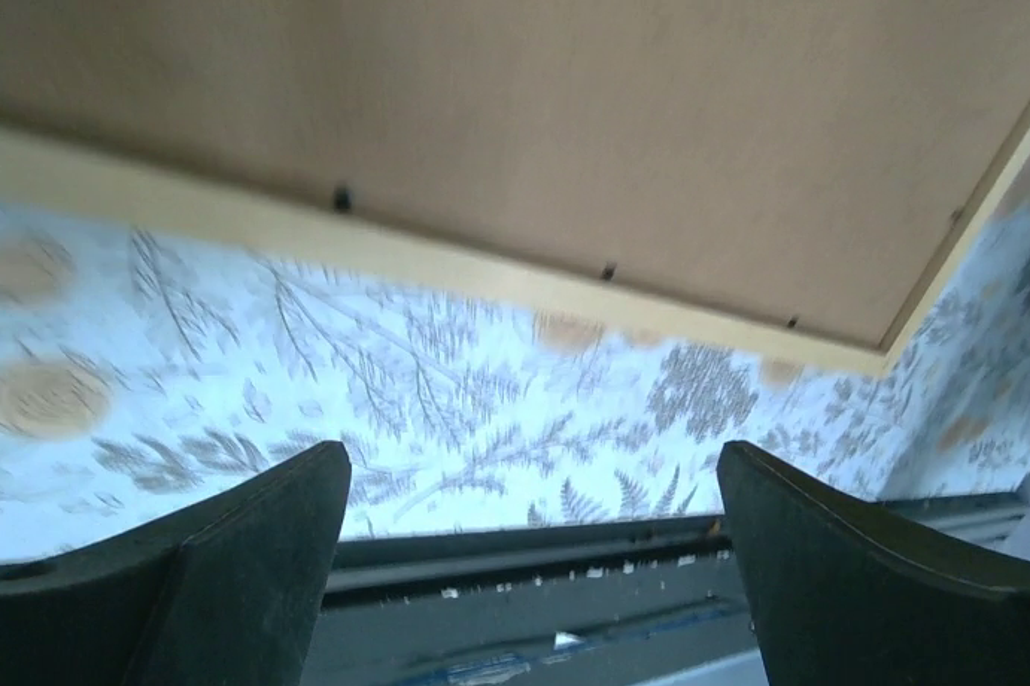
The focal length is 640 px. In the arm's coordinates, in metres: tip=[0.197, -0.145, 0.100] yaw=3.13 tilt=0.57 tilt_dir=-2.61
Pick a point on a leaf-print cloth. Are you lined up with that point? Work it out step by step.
Leaf-print cloth: at (140, 361)
Going straight down, the gripper lands at: (408, 288)
Offset right in the image ≈ -0.082 m
Offset up in the image ≈ -0.005 m
Image right, in the arm's axes = (cos(yaw), sin(yaw)) = (cos(3.13), sin(3.13)) = (-1.000, 0.012)
Image up, in the arm's axes = (-sin(yaw), cos(yaw)) = (-0.012, -1.000)
Move = offset right × image right + offset up × image up = -0.082 × (-1.000, 0.012) + (-0.005) × (-0.012, -1.000) = (0.082, 0.004) m
Target = tip + move = (0.197, -0.145) + (0.082, 0.004) = (0.279, -0.141) m
Distance to move = √(0.082² + 0.004²) = 0.082 m
Lined up (within 0.02 m)? 0.082 ≥ 0.02, so no
